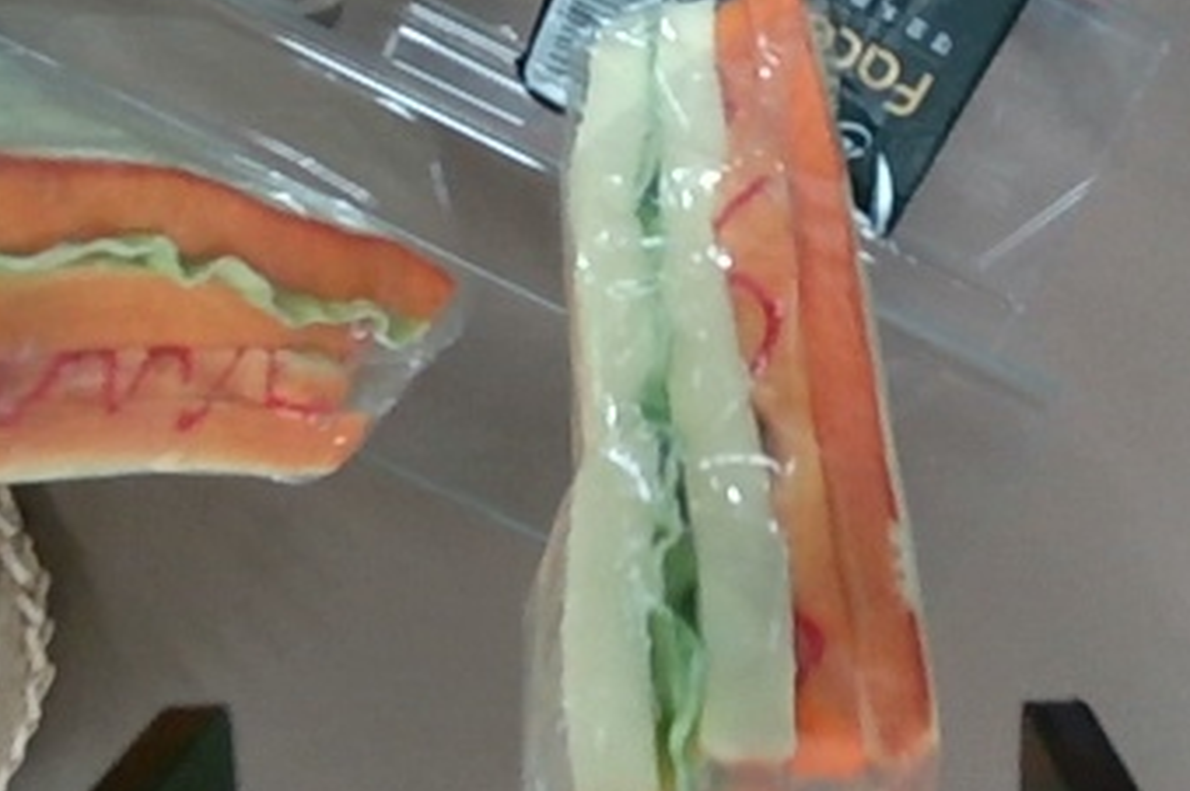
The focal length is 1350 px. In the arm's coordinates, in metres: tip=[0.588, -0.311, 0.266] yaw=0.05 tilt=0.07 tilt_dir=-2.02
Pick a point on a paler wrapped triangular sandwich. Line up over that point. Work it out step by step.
Paler wrapped triangular sandwich: at (47, 292)
Where the gripper would land: (665, 589)
Gap right in the image ~ -0.082 m
Gap up in the image ~ 0.044 m
Image right, in the arm's axes = (cos(yaw), sin(yaw)) = (cos(0.05), sin(0.05)) = (0.999, 0.050)
Image up, in the arm's axes = (-sin(yaw), cos(yaw)) = (-0.050, 0.999)
Move = gap right * image right + gap up * image up = -0.082 * (0.999, 0.050) + 0.044 * (-0.050, 0.999) = (-0.084, 0.040) m
New position = tip + move = (0.588, -0.311) + (-0.084, 0.040) = (0.504, -0.271) m
Distance to move = sqrt((-0.084)**2 + 0.040**2) = 0.093 m
Lined up to begin with (within 0.02 m)? 0.093 >= 0.02, so no
